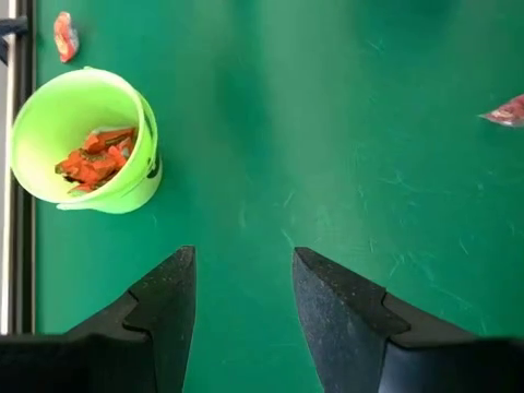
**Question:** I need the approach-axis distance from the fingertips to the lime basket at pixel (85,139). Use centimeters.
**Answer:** Roughly 34.3 centimeters.

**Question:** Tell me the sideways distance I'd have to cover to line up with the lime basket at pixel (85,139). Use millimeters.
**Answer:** Left 172 millimeters.

